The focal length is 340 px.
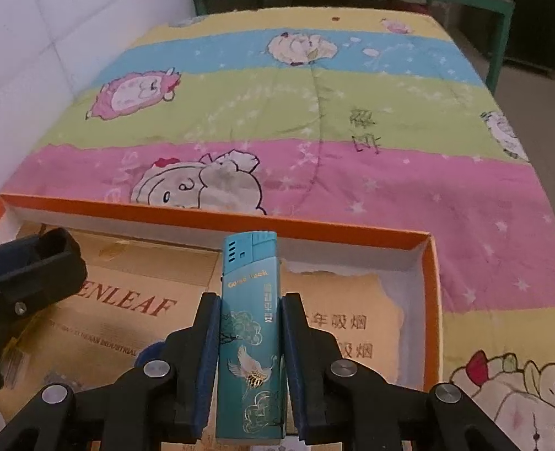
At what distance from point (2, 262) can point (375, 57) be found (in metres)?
0.389

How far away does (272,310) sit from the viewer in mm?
117

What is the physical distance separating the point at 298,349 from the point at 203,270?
10.6 cm

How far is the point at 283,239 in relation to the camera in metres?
0.174

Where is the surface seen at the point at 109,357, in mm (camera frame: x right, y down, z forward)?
(-86, 70, 152)

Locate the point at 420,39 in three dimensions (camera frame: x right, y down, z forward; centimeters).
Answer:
(19.8, -24.7, 38.0)

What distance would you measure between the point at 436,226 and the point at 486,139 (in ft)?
0.396

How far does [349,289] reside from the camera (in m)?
0.170

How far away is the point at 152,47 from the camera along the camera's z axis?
430mm

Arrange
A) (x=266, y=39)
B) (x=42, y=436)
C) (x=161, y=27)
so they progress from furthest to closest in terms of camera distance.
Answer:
(x=161, y=27)
(x=266, y=39)
(x=42, y=436)

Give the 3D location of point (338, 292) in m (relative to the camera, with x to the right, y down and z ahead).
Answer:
(0.031, 0.034, 0.171)

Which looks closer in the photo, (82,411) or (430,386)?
(82,411)

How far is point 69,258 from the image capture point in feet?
0.402

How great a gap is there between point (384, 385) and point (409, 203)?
6.14 inches

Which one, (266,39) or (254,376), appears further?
(266,39)

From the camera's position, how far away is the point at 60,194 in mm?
240

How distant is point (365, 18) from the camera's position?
43.2cm

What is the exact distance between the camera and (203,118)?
0.932ft

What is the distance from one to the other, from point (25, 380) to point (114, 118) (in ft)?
0.857

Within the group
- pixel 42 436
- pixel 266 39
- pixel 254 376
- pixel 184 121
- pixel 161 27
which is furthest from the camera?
pixel 161 27

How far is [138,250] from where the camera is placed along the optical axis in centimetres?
19.6

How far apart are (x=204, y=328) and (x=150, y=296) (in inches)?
3.71

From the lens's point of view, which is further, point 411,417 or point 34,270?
point 34,270
